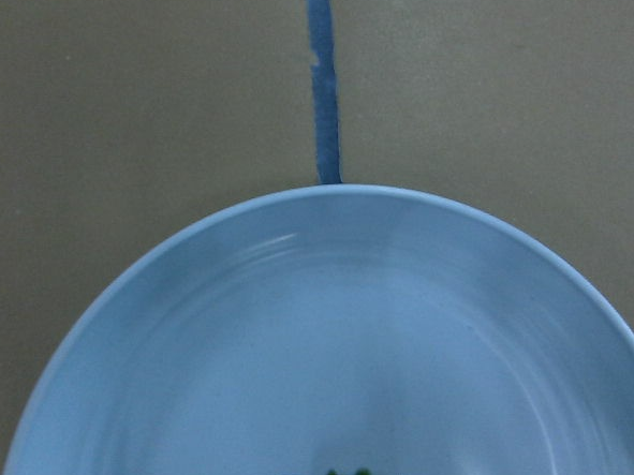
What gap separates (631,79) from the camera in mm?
199

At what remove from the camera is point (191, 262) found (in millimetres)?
162

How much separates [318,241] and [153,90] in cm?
8.8

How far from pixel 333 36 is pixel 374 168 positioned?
0.06 meters

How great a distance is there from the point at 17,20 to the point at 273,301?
150 mm

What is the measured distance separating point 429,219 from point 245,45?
100 mm

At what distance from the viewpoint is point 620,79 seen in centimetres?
19.9

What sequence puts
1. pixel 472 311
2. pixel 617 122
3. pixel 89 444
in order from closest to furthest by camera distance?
pixel 89 444 → pixel 472 311 → pixel 617 122

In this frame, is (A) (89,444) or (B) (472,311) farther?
(B) (472,311)

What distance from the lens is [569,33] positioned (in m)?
0.20

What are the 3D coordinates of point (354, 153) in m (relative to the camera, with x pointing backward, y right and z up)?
(-0.189, 0.014, 0.032)

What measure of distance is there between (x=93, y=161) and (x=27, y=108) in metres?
0.03

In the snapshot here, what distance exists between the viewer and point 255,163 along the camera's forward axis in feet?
0.61

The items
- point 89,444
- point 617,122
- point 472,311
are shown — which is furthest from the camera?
point 617,122

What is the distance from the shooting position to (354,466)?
165 millimetres

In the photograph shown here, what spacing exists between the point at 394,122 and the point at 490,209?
0.161 feet

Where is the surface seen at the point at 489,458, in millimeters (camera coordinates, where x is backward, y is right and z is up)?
(-168, 58, -75)

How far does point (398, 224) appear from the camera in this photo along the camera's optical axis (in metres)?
0.17

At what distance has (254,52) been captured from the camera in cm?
19.5

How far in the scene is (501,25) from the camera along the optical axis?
0.20 m

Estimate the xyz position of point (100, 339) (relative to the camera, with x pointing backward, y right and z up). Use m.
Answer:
(-0.153, -0.067, -0.032)

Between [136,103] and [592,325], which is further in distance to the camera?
[136,103]
